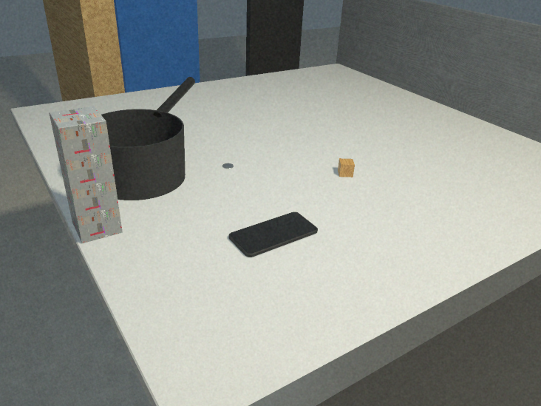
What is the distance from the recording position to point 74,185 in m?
0.75

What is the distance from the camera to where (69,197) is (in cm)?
79.0

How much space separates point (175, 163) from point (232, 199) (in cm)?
13.5

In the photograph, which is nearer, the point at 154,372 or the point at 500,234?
the point at 154,372

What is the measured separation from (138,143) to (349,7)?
107.2 cm

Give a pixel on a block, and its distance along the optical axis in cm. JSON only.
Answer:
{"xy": [346, 168], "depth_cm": 104.3}

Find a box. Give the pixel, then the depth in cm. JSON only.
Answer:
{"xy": [87, 171], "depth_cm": 75.2}

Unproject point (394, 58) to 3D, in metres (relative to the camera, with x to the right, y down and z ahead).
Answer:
(0.428, -0.498, 1.630)

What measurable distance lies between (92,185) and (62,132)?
0.332ft

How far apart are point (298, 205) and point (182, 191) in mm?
239

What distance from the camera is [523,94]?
127.9 centimetres

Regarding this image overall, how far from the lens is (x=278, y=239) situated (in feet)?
2.71

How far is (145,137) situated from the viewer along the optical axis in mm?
1069

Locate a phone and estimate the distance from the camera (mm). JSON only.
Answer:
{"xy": [272, 234], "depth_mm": 840}

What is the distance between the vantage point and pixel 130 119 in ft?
3.42

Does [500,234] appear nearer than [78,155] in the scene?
No

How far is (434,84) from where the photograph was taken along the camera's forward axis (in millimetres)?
1517

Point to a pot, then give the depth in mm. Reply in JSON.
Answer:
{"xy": [148, 161], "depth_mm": 897}

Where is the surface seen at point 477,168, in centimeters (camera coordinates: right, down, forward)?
(49.5, -8.3, 112.2)

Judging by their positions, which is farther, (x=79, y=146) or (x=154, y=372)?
(x=79, y=146)

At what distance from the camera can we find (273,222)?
2.862 feet
